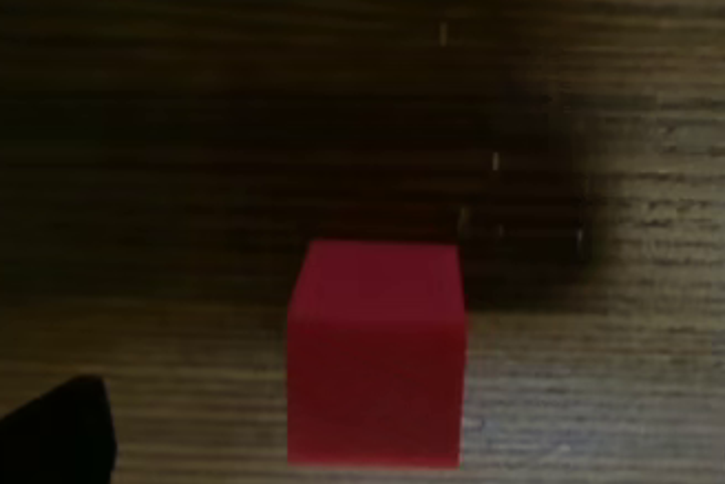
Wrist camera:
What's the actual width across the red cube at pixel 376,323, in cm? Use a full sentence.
The red cube at pixel 376,323 has a width of 2.4 centimeters.
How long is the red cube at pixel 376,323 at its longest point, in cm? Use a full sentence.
The object referred to as the red cube at pixel 376,323 is roughly 3.5 centimeters long.
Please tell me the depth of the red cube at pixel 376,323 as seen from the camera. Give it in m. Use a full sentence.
The distance between the lens and the red cube at pixel 376,323 is 0.097 meters.
